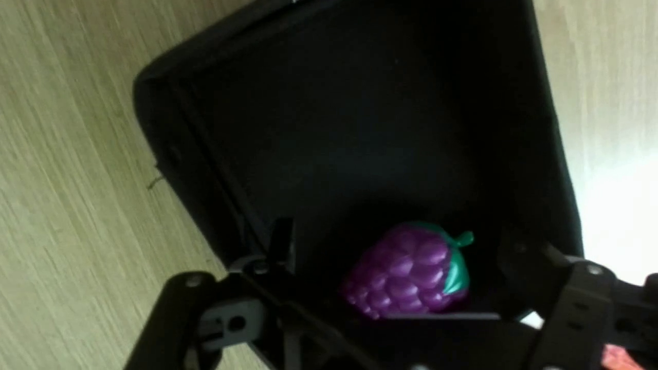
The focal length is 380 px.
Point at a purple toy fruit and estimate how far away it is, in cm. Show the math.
Position in the image: (407, 279)
Edges: (348, 275), (464, 262)
Size in the image = √((464 - 348)² + (275 - 262)²) = 117 px
Actual size ≈ 5.7 cm
Depth = focal length · actual size / size in the image = 380 · 5.7 / 117 = 18.5 cm
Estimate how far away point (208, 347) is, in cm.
10.8
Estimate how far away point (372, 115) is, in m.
0.194
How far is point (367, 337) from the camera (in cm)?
7.9
